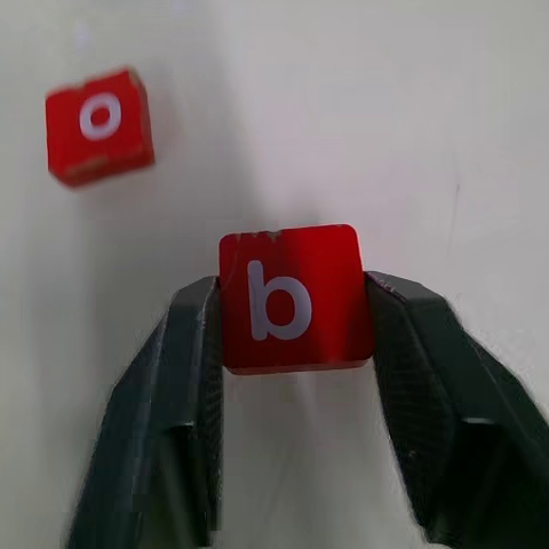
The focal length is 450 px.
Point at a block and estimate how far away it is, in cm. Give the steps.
Location: (292, 283)
Edge pixels: (290, 229), (300, 369)
Apparent size = √((300 − 290)² + (369 − 229)²) = 140 px
Real size ≈ 3.1 cm
Depth = focal length × real size / apparent size = 450 × 3.1 / 140 = 10.0 cm
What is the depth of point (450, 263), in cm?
11.4
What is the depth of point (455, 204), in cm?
12.1
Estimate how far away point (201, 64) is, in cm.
14.7
